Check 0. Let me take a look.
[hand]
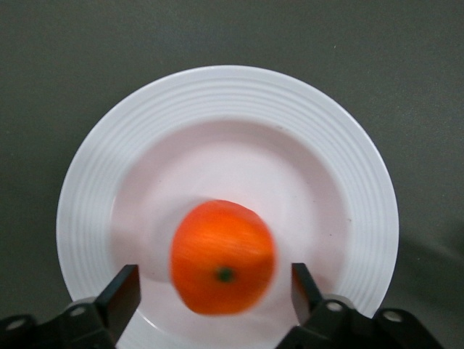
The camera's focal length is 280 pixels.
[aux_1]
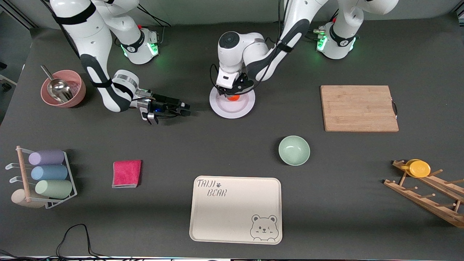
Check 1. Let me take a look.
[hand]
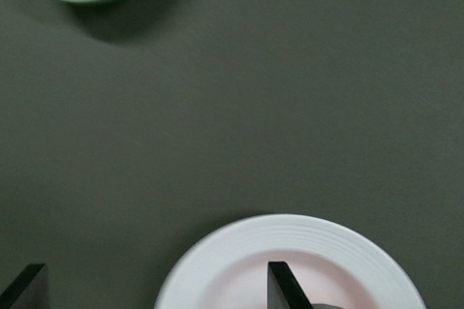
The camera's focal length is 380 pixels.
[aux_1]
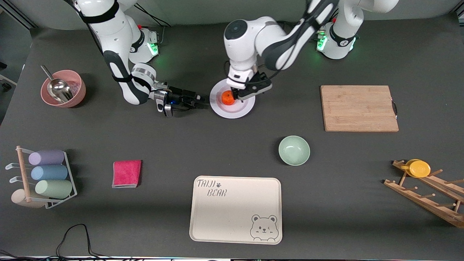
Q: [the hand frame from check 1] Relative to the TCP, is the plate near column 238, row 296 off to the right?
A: Yes.
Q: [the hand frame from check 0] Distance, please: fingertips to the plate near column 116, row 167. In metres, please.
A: 0.099
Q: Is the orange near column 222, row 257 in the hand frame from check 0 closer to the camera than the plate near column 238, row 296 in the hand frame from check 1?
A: Yes.
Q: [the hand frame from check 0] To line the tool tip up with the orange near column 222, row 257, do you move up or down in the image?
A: up
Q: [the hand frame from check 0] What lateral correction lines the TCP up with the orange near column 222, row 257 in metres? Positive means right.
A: 0.004
